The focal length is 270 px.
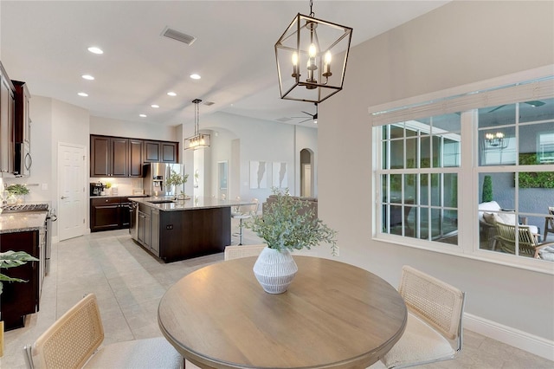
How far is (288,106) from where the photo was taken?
24.1 ft

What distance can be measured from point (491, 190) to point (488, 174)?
0.48 feet

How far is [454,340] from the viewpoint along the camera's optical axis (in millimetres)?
1383

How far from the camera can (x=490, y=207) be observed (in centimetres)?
239

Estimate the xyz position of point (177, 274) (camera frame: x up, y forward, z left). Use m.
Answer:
(-1.24, 3.75, 1.38)

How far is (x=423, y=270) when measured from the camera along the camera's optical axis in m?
2.72

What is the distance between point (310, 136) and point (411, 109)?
776cm

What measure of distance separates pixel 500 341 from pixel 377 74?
2.77 m

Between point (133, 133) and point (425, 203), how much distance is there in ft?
24.3

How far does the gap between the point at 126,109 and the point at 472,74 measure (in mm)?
6549

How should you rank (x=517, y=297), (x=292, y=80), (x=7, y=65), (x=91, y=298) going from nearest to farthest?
(x=91, y=298), (x=517, y=297), (x=7, y=65), (x=292, y=80)

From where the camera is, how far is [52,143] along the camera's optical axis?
5.45 m

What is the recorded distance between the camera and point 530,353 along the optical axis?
2051mm

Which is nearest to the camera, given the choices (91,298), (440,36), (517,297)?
(91,298)

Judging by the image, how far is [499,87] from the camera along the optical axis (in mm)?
2217

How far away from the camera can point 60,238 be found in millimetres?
5664

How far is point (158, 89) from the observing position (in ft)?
16.0

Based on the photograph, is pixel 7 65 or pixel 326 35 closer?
pixel 326 35

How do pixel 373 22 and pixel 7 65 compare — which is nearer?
pixel 373 22

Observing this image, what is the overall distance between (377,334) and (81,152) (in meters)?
7.20

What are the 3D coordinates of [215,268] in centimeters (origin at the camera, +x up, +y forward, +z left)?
(-53, 172, 39)

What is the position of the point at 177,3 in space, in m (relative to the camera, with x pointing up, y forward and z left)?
(1.67, 2.50, 0.92)

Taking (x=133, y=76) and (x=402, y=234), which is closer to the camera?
(x=402, y=234)
